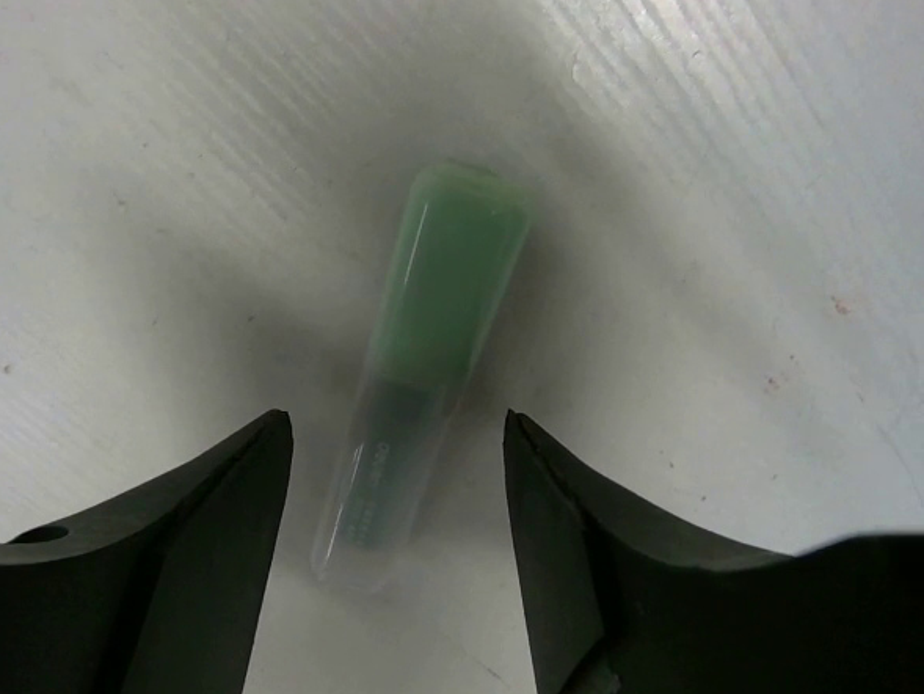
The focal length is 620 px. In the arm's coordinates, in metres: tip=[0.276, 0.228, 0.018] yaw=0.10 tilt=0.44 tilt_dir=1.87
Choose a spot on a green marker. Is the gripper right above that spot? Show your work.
Green marker: pixel (465, 223)
Spot straight below the gripper: (396, 426)
Gap right in the picture ≈ 0.015 m
Gap up in the picture ≈ 0.052 m
Picture right, in the arm's axes = (cos(yaw), sin(yaw)) = (cos(0.10), sin(0.10)) = (0.995, 0.100)
Picture up, in the arm's axes = (-sin(yaw), cos(yaw)) = (-0.100, 0.995)
Move = gap right · picture right + gap up · picture up = 0.015 · (0.995, 0.100) + 0.052 · (-0.100, 0.995) = (0.010, 0.053) m
Goal = tip + move = (0.276, 0.228) + (0.010, 0.053) = (0.286, 0.281) m
Distance to move = √(0.010² + 0.053²) = 0.054 m
Lined up (within 0.02 m)? 0.054 ≥ 0.02, so no
